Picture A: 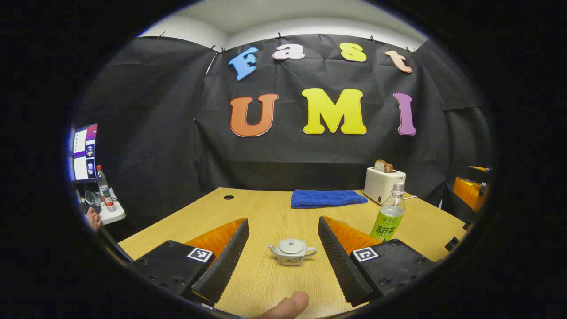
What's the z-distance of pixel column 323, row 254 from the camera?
Approximately 258 mm
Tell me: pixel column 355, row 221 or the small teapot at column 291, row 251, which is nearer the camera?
The small teapot at column 291, row 251
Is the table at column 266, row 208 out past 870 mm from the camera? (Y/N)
N
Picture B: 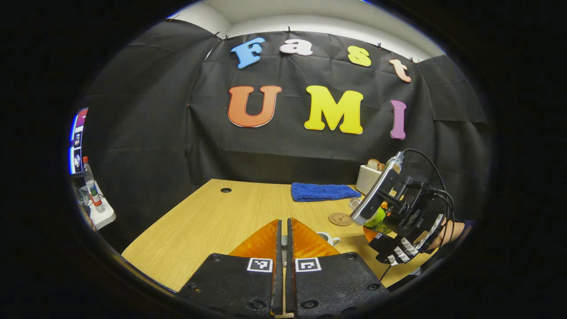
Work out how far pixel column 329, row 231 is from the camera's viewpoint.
Approximately 359 mm
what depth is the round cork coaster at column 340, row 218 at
Approximately 423 mm
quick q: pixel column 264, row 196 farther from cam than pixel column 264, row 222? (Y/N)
Y
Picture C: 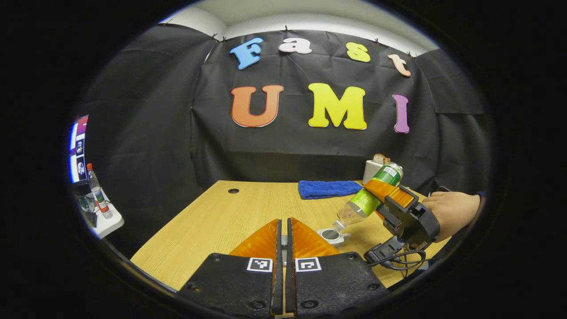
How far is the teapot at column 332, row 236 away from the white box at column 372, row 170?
Approximately 506 mm
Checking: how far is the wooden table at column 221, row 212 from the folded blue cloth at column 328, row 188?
Approximately 457 mm
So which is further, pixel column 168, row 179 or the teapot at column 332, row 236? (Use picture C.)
Pixel column 168, row 179
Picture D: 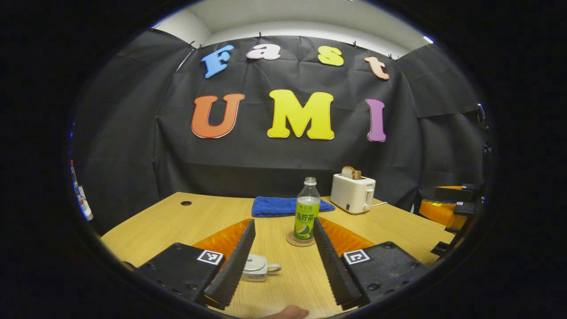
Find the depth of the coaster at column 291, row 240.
Approximately 333 mm
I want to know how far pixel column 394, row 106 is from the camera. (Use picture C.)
Approximately 616 mm
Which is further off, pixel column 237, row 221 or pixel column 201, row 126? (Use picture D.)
Pixel column 201, row 126
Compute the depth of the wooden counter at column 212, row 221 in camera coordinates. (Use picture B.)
Approximately 357 mm
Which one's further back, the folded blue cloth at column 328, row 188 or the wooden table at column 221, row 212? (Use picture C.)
The folded blue cloth
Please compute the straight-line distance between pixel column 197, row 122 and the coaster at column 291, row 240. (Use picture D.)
Approximately 759 mm
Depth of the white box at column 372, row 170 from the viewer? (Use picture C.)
Approximately 605 mm
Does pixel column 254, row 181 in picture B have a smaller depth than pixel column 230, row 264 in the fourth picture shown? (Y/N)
N
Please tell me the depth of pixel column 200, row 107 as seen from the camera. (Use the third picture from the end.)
Approximately 677 mm
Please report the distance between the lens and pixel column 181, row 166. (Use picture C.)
Approximately 660 mm
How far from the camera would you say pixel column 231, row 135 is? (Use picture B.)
Approximately 718 mm
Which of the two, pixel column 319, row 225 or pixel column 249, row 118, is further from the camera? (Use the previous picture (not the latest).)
Pixel column 249, row 118
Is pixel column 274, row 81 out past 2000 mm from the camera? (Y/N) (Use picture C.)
N
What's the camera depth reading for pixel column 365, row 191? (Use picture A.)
Approximately 599 mm
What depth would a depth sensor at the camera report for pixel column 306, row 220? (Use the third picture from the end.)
Approximately 419 mm
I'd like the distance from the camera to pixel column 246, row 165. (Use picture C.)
Approximately 756 mm
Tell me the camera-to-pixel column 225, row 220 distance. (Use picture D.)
Approximately 423 mm
